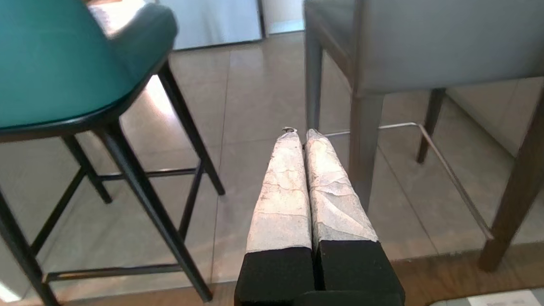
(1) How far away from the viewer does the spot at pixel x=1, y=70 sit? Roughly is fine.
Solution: It's roughly 15 in from the lens.
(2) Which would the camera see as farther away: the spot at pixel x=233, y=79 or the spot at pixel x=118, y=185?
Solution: the spot at pixel x=233, y=79
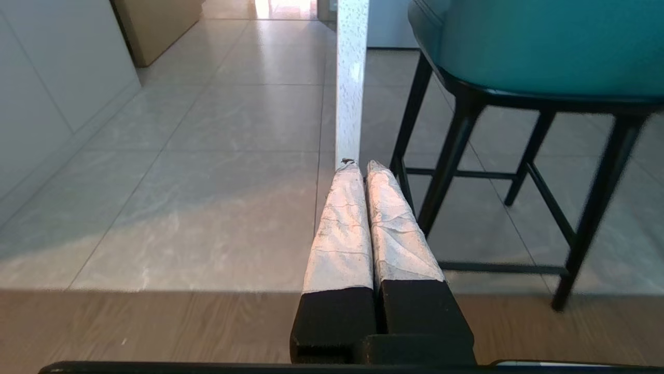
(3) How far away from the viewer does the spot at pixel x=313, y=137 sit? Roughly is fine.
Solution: It's roughly 56 in from the lens.
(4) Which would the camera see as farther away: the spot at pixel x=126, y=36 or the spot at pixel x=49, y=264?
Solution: the spot at pixel x=126, y=36
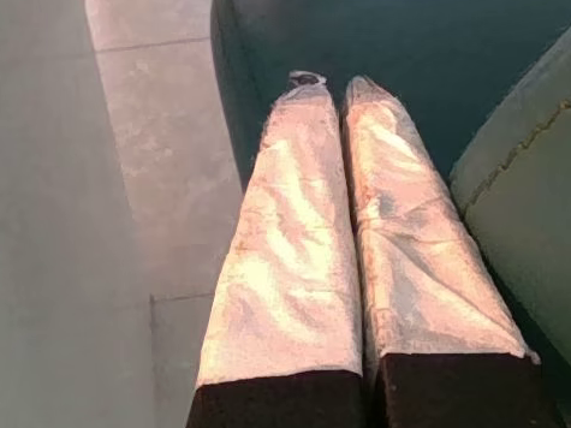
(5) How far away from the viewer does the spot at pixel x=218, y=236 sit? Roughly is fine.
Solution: It's roughly 44 in from the lens.
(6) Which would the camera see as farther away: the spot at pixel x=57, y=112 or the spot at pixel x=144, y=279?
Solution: the spot at pixel x=144, y=279
